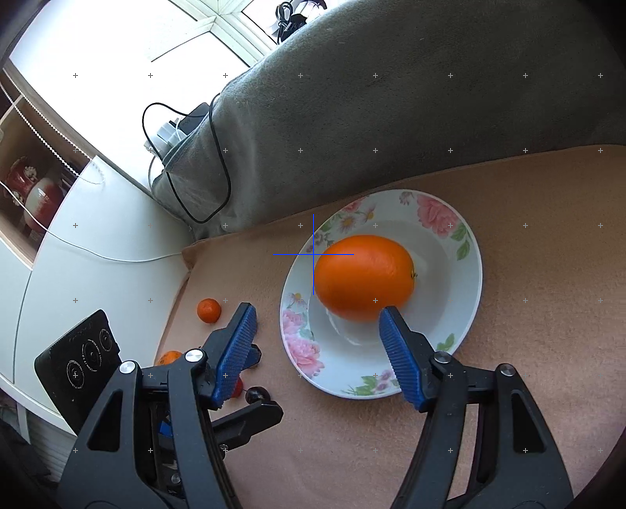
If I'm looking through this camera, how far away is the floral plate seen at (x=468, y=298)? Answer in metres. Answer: 0.125
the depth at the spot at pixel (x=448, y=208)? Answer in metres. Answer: 0.162
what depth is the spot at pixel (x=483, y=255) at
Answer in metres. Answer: 0.153
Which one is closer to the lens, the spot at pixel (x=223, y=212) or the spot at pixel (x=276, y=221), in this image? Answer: spot at pixel (x=276, y=221)
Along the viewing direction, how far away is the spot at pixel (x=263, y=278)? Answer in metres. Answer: 0.330
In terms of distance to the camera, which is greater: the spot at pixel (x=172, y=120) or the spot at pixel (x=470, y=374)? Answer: spot at pixel (x=172, y=120)
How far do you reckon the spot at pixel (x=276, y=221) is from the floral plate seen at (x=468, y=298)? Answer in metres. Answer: 0.280
